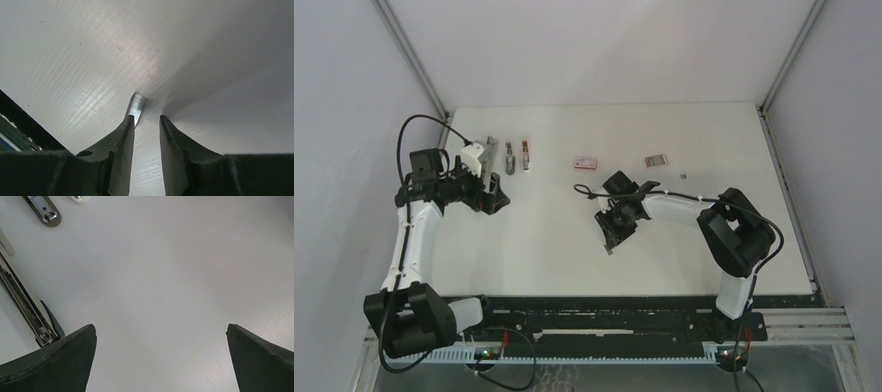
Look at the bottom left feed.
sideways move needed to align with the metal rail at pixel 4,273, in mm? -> Maybe 196 mm to the left.
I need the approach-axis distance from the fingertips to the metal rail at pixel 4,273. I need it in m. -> That'd be 0.124 m.
